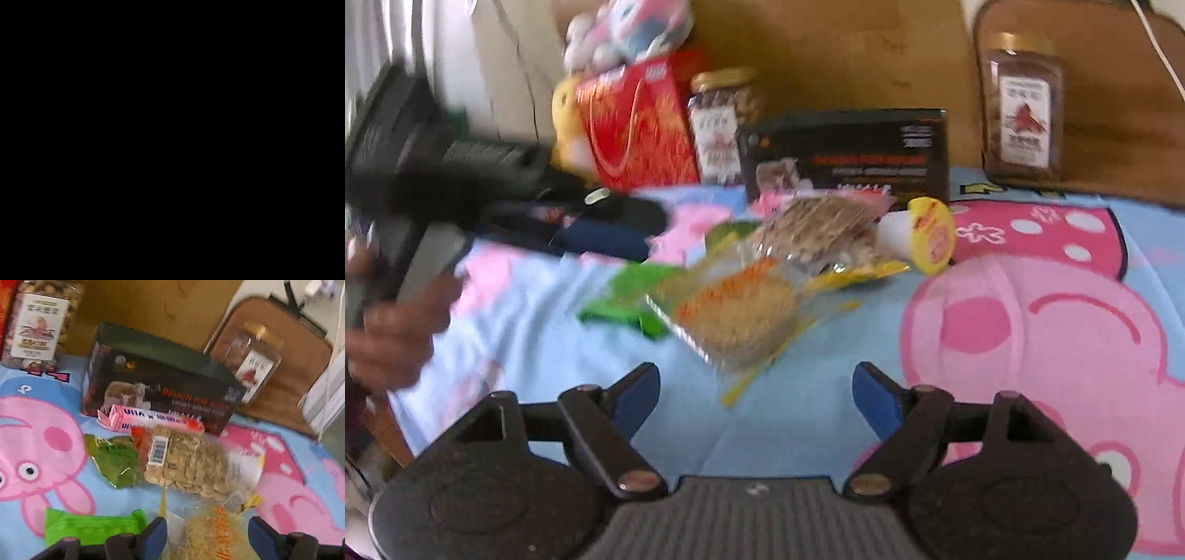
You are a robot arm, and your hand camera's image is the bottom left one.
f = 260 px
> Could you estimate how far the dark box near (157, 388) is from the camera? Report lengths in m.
0.294 m.
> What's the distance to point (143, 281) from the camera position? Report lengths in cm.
42.1 cm.
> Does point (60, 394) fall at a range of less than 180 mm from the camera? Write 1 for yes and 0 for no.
0
